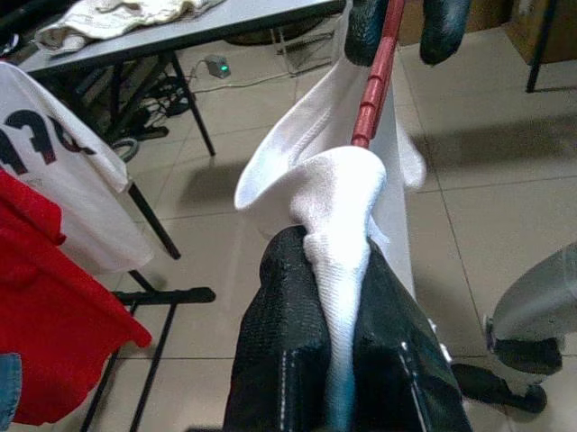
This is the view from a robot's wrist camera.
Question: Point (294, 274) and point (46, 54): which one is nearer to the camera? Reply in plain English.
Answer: Weighing point (294, 274) against point (46, 54) for camera distance, the nearer is point (294, 274).

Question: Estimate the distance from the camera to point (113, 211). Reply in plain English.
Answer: The distance from the camera to point (113, 211) comes out to 0.85 m.

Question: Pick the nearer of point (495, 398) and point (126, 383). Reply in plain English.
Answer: Of point (495, 398) and point (126, 383), the shallower in depth is point (495, 398).

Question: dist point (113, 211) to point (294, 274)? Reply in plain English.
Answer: A string stretched from point (113, 211) to point (294, 274) would measure 0.89 m.

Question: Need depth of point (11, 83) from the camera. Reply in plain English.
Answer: The distance from the camera to point (11, 83) comes out to 0.63 m.

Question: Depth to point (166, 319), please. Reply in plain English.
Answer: The distance from the camera to point (166, 319) is 1.10 m.

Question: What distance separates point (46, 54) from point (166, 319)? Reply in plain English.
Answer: distance from point (46, 54) to point (166, 319) is roughly 0.75 m

